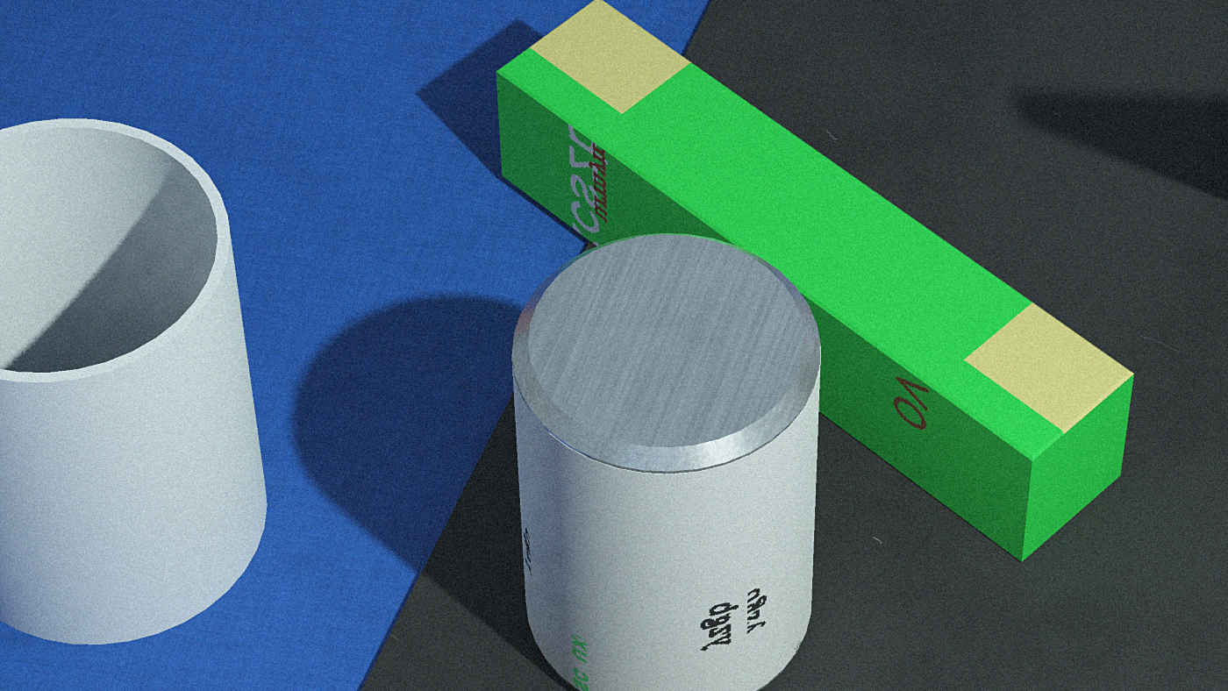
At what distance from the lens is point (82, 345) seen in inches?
41.98

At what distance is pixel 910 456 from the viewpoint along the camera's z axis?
3.444ft

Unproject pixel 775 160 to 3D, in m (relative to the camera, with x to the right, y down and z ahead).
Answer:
(0.044, -0.050, 1.071)

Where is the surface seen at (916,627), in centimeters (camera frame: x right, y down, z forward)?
(7.8, 7.3, 102.7)

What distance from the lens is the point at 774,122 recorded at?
1.08 metres

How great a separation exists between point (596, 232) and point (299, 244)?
0.09 m

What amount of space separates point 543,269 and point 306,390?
7.7cm

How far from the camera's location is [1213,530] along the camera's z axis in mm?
1045

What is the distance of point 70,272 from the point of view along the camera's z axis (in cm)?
104.3

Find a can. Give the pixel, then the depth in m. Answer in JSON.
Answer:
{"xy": [667, 466], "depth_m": 0.927}

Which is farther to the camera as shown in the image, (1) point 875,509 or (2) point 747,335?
(1) point 875,509

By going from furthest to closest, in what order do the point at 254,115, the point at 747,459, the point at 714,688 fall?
the point at 254,115 → the point at 714,688 → the point at 747,459

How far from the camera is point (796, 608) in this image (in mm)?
1001

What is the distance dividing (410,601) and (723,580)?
10.7 cm

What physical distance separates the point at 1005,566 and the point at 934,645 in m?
0.03

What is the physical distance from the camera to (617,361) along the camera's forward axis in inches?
37.13

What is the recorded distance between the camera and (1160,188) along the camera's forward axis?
1.12 meters

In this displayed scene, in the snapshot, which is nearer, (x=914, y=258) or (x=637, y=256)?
(x=637, y=256)
